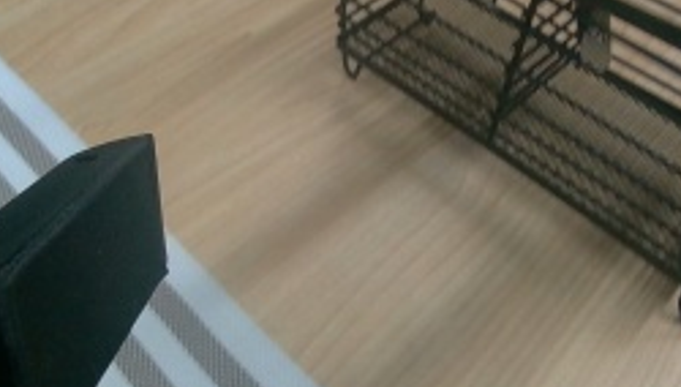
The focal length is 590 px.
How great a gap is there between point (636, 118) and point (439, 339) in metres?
0.161

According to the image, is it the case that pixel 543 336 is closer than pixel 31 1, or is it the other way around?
pixel 543 336

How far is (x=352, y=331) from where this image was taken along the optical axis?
242mm

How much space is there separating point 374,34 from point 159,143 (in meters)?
0.132

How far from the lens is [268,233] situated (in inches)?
10.51

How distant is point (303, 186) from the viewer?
0.920 ft

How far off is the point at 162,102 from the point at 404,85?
0.127 m

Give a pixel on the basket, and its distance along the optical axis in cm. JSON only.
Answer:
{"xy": [551, 74], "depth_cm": 30.5}

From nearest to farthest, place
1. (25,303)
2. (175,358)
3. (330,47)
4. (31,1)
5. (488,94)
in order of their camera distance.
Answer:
1. (25,303)
2. (175,358)
3. (488,94)
4. (330,47)
5. (31,1)

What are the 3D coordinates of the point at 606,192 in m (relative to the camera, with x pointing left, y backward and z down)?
(-0.126, -0.275, -0.001)

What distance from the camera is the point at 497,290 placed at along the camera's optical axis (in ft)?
0.821

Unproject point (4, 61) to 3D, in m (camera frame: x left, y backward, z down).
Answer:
(0.187, -0.329, -0.074)

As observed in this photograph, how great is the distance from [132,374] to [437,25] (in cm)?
24.0

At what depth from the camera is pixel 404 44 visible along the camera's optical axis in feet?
1.085

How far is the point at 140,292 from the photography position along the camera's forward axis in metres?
0.092

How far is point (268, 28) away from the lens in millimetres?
341

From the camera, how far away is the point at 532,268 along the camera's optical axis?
0.255 metres

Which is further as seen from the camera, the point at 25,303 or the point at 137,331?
the point at 137,331
